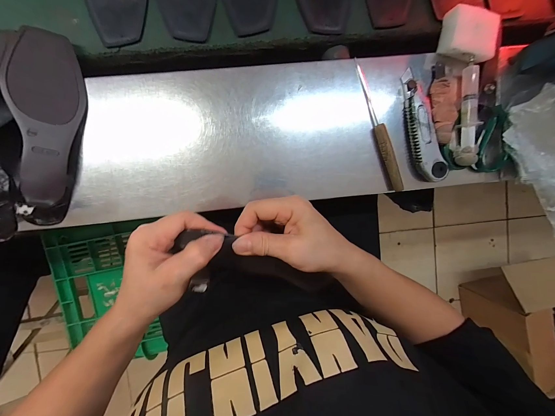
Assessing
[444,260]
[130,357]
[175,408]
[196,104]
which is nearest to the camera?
[175,408]

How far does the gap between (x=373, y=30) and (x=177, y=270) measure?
0.424m

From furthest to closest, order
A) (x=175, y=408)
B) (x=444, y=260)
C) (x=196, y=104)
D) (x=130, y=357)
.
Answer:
(x=444, y=260), (x=196, y=104), (x=130, y=357), (x=175, y=408)

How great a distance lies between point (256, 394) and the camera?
0.178 metres

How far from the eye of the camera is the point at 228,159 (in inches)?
13.37

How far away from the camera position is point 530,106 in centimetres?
34.6

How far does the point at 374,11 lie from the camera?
0.361 m

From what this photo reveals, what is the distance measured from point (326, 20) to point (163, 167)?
321 millimetres

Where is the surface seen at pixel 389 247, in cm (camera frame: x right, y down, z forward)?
(58.9, 21.0, 124.4)

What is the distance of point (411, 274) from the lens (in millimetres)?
1267

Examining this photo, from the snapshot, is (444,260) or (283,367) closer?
(283,367)

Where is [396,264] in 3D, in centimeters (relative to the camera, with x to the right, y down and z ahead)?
(63.1, 29.9, 125.6)

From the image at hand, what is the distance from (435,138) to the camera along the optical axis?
0.337 metres

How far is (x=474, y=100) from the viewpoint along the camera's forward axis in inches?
13.35

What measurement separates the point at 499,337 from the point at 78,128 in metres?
1.541

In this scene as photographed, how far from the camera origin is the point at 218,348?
20.8cm

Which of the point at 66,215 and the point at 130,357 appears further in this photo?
the point at 66,215

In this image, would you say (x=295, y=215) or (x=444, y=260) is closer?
(x=295, y=215)

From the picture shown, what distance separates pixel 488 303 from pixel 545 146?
1.035 metres

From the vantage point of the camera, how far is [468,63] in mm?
341

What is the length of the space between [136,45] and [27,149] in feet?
0.655

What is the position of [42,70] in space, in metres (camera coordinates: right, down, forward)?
(-0.303, -0.178, 0.304)

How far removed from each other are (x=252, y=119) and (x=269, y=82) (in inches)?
2.22
